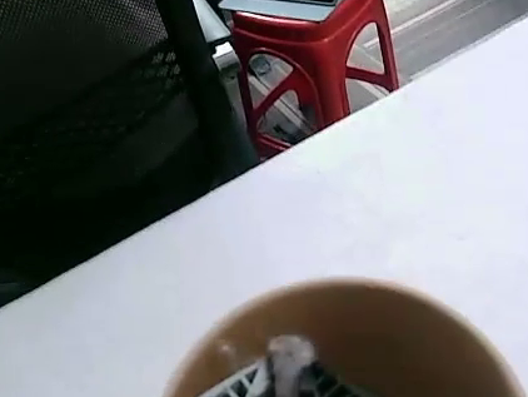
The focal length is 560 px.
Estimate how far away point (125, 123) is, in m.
0.660
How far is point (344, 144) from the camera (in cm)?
41.7
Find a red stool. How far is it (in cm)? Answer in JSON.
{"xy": [314, 48], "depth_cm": 107.8}
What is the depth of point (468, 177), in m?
0.380
